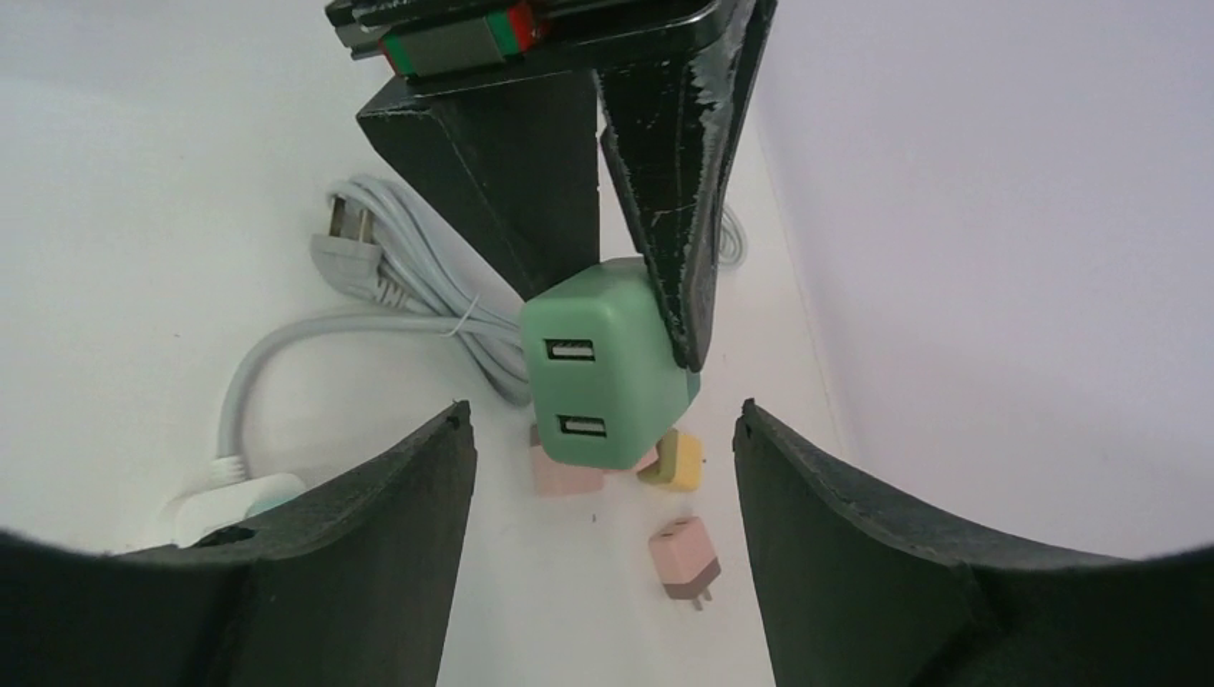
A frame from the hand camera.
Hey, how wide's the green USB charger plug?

Just about 1.3 inches.

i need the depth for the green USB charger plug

5.2 inches, roughly.

